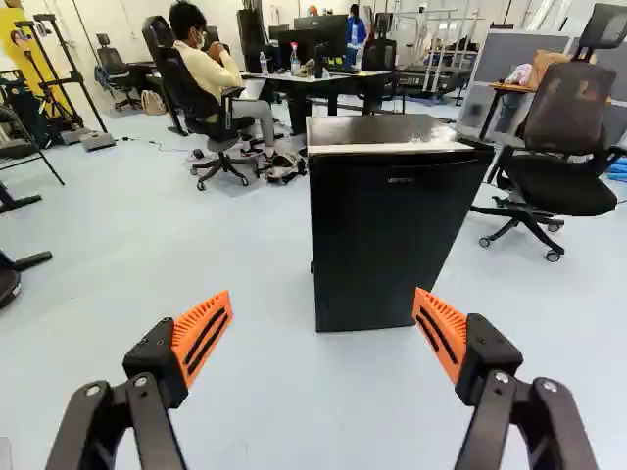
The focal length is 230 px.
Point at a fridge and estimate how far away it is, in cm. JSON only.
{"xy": [392, 235], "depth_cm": 71.1}
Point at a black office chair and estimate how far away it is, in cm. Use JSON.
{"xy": [562, 122], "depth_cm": 125.3}
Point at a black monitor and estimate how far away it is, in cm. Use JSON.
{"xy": [302, 43], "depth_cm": 203.7}
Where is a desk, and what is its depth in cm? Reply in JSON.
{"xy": [334, 80], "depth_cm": 186.2}
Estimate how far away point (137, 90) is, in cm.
533.3
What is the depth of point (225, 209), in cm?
188.9
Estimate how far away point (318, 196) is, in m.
0.613
